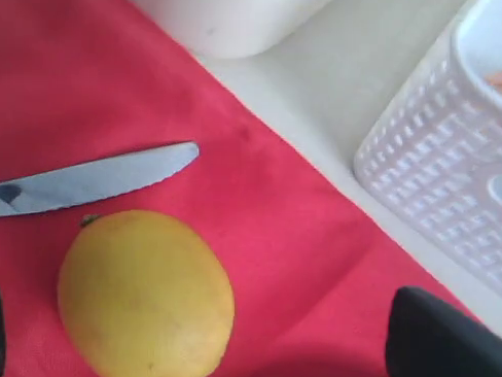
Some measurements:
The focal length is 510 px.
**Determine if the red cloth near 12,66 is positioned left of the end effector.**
Yes

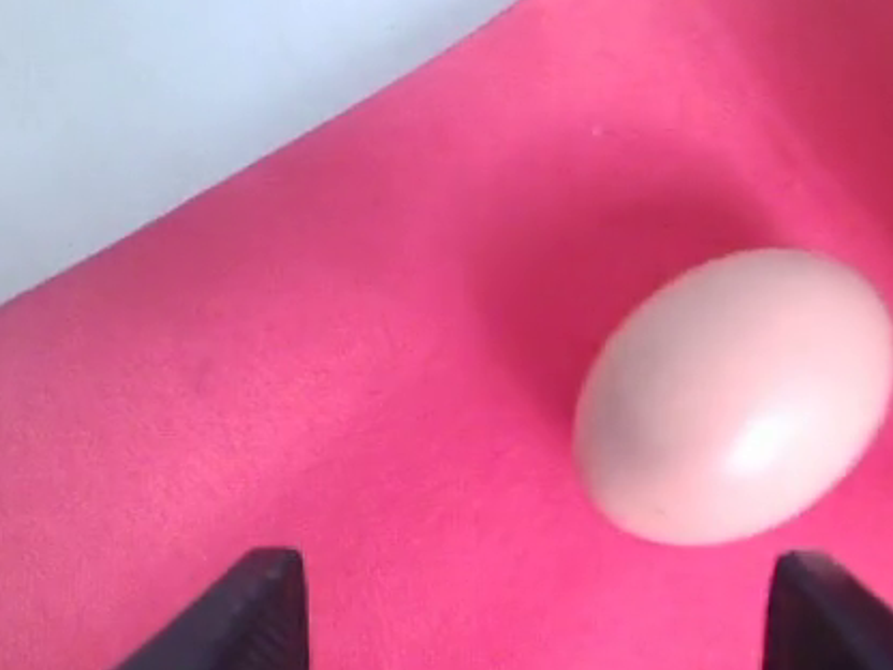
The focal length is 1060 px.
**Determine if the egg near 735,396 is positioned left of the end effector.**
No

